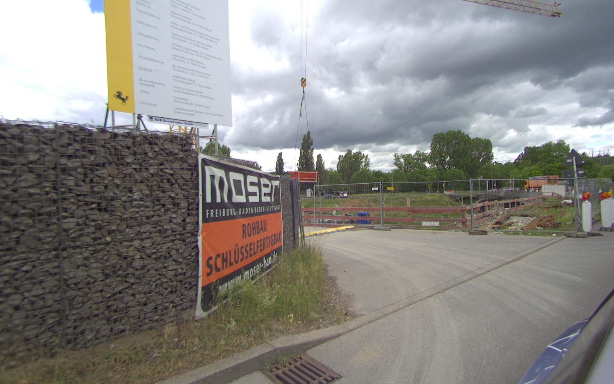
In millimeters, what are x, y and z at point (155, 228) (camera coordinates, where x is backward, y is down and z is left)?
(-3152, 387, 1461)

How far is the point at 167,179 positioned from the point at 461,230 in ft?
39.0

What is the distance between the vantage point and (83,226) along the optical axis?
277 centimetres

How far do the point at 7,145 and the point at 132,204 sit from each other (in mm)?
986

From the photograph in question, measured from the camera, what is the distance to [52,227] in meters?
2.66

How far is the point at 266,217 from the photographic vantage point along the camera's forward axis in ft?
18.1

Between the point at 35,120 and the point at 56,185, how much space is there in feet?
1.73

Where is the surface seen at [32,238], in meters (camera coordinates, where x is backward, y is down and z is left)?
(-2.55, 0.39, 2.17)

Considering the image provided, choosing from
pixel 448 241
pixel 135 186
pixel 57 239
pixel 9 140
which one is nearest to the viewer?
pixel 9 140

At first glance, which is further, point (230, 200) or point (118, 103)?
point (118, 103)

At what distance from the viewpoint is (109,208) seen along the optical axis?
295 centimetres

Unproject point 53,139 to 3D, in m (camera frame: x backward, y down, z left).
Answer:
(-2.65, -0.40, 2.08)

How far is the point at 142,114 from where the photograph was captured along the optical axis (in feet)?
23.7

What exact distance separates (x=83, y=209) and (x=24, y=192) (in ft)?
1.36

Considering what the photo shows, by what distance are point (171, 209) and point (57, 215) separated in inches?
37.1

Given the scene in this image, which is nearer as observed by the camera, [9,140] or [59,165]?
[9,140]

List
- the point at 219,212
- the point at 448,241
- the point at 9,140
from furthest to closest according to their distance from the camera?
1. the point at 448,241
2. the point at 219,212
3. the point at 9,140

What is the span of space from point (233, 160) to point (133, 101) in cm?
378

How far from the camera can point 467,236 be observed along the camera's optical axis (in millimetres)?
10852

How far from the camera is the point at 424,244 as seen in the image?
9.47 m

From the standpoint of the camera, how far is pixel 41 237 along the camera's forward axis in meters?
2.61

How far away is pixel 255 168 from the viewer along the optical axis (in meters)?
5.27

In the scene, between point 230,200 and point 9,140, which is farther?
point 230,200
